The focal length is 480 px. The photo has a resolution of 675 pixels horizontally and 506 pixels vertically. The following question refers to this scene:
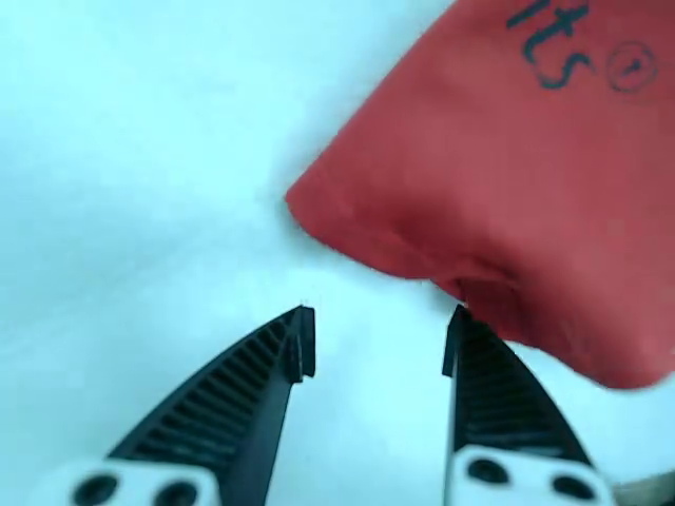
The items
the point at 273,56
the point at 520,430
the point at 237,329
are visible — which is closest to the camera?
the point at 520,430

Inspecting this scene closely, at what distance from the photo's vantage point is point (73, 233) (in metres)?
0.168

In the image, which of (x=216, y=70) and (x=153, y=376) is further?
(x=153, y=376)

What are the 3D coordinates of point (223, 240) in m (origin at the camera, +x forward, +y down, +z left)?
(0.170, -0.004, 0.041)

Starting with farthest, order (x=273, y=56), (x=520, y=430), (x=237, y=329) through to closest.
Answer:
(x=237, y=329), (x=273, y=56), (x=520, y=430)

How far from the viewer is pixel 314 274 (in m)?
0.177

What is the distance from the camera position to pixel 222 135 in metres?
0.153

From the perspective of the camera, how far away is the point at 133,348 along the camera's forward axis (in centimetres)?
19.1

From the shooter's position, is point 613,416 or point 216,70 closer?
point 216,70

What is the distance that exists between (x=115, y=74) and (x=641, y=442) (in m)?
0.261

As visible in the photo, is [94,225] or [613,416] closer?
[94,225]

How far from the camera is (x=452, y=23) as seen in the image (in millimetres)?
138

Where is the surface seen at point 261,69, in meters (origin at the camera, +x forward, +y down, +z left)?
(0.144, -0.056, 0.023)

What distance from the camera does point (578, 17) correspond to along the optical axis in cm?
13.6

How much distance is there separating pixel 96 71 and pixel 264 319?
101 mm

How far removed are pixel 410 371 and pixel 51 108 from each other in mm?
160

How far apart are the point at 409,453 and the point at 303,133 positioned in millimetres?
153

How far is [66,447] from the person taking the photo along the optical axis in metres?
0.214

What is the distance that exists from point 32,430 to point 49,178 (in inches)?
4.77

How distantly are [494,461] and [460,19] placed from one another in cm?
11.8

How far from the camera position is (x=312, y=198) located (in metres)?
0.154

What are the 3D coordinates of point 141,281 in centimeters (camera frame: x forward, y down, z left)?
(17.7, 1.1, 7.3)

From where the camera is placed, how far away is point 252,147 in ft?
0.509
